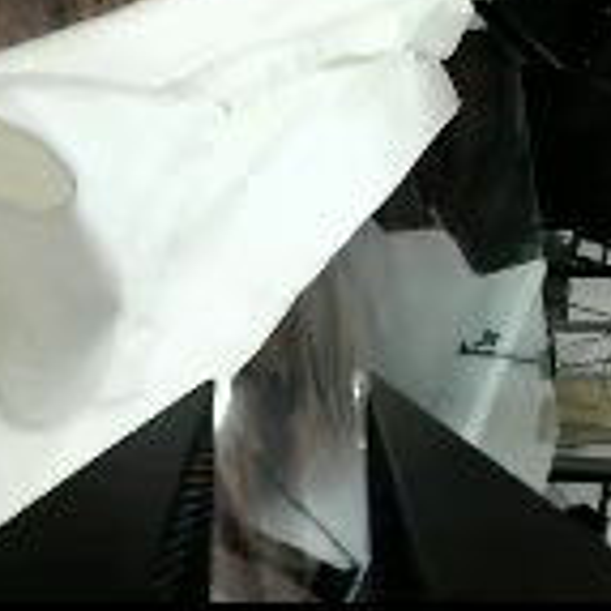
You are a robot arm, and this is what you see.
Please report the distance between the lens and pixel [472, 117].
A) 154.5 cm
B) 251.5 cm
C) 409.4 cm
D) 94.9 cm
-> D) 94.9 cm
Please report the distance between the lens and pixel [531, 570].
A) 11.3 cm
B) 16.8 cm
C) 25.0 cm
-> A) 11.3 cm
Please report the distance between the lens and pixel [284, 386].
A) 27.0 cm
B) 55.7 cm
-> B) 55.7 cm
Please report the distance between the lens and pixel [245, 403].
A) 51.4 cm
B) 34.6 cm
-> A) 51.4 cm
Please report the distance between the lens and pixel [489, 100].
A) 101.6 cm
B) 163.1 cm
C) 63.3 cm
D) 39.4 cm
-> A) 101.6 cm
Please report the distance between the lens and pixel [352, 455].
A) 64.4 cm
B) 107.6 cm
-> A) 64.4 cm
